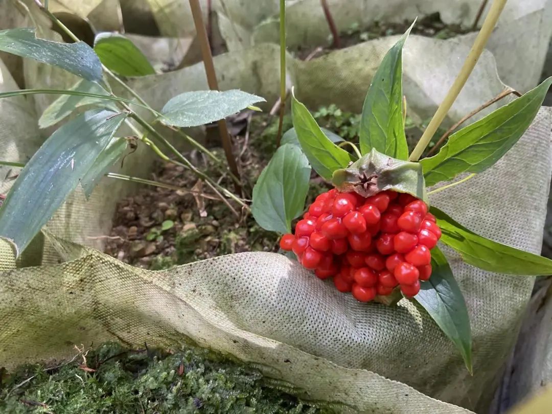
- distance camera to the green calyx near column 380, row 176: 0.222 metres.
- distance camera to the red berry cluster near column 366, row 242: 0.231 metres.
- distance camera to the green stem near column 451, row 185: 0.268 metres.
